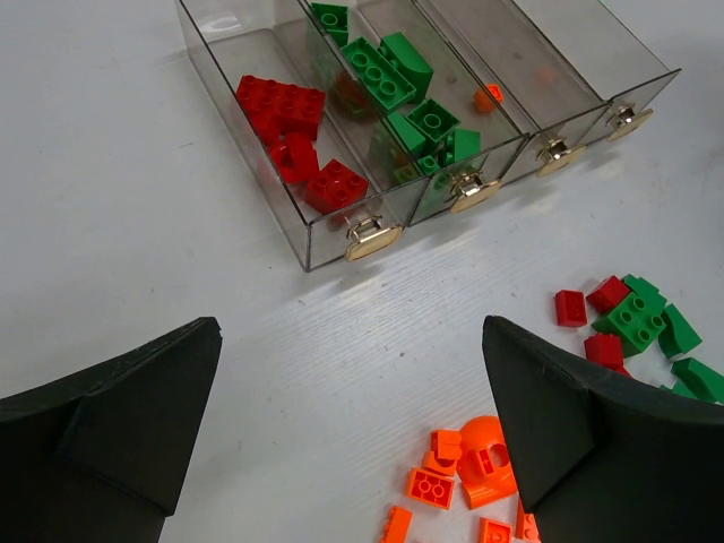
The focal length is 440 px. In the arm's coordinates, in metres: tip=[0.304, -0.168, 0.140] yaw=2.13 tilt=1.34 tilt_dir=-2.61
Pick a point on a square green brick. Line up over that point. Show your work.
Square green brick: at (436, 123)
Where the gripper would land: (327, 399)
Error right in the picture ≈ 0.074 m
Error up in the picture ≈ 0.204 m
Picture right, in the arm's axes = (cos(yaw), sin(yaw)) = (cos(2.13), sin(2.13)) = (-0.531, 0.848)
Picture up, in the arm's axes = (-sin(yaw), cos(yaw)) = (-0.848, -0.531)
Move = error right · picture right + error up · picture up = 0.074 · (-0.531, 0.848) + 0.204 · (-0.848, -0.531) = (-0.212, -0.046) m
Goal = tip + move = (0.304, -0.168) + (-0.212, -0.046) = (0.092, -0.214) m
Distance to move = √((-0.212)² + (-0.046)²) = 0.217 m
Lined up to begin with (within 0.02 m)? 0.217 ≥ 0.02, so no
